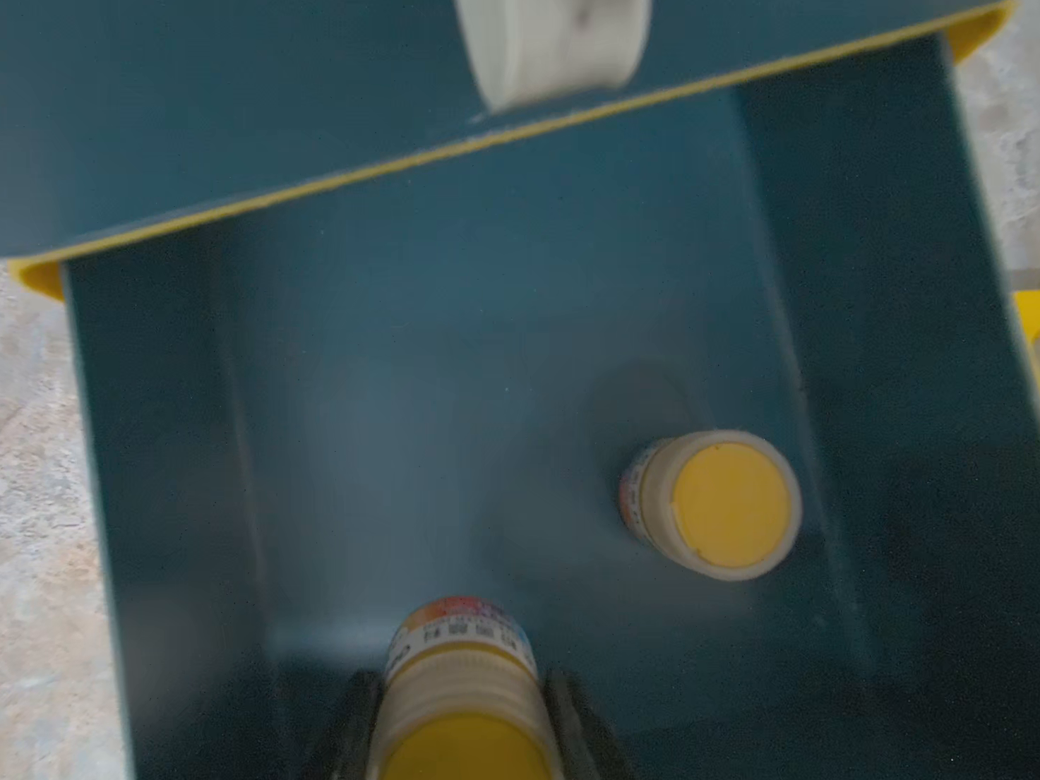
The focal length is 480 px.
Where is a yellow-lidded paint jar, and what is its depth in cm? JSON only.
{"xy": [464, 757], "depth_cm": 7.0}
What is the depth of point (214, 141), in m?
0.069
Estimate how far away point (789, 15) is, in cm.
7.3
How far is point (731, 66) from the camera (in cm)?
8.0
